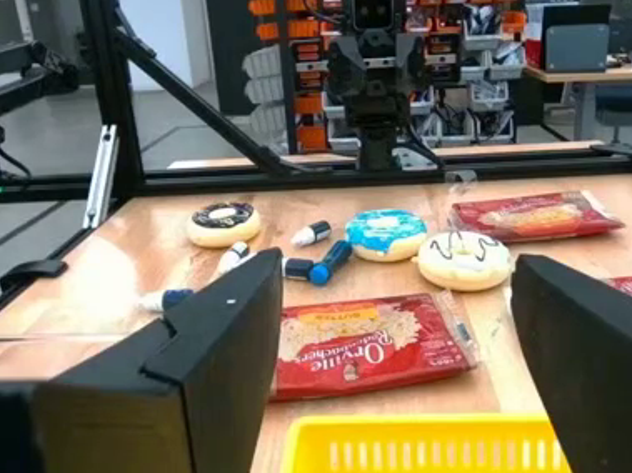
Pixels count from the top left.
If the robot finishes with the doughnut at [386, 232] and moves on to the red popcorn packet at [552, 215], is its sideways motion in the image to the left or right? right
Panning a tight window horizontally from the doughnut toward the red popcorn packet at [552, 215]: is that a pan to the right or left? right
